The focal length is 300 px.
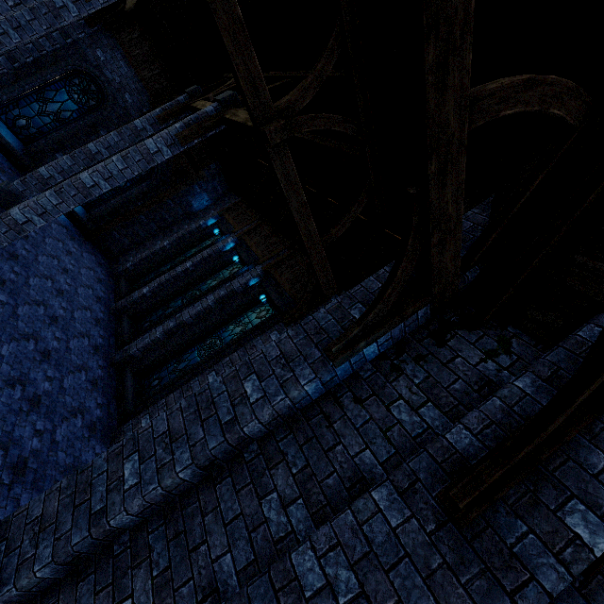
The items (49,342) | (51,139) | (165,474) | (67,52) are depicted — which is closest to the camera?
(165,474)

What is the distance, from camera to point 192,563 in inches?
105

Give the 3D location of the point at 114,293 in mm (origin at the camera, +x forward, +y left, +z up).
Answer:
(13203, 8190, 351)

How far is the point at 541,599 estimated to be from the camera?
5.74ft

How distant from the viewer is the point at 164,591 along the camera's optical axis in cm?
260

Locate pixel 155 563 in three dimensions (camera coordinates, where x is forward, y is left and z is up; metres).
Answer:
(2.77, 1.34, -2.40)

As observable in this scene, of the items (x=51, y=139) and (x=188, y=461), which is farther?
(x=51, y=139)

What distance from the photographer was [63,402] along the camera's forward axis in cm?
700

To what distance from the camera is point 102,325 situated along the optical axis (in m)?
10.7

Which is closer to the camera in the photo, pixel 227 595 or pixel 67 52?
pixel 227 595

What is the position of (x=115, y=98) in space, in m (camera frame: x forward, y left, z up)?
(12.05, 7.44, 8.11)

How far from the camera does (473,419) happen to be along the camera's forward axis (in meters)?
2.45

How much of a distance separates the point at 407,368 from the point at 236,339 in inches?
250

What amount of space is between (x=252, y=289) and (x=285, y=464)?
7.72 metres

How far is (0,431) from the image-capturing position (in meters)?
5.30

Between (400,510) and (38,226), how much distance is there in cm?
884

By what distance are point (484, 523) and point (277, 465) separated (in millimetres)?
1758

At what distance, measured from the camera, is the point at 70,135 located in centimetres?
1202

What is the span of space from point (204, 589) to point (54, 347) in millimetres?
7767

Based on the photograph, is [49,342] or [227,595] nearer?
[227,595]

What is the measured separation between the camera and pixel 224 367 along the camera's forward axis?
799 centimetres

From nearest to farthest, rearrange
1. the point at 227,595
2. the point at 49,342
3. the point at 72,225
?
the point at 227,595, the point at 49,342, the point at 72,225

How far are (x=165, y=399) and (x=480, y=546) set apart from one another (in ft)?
25.2
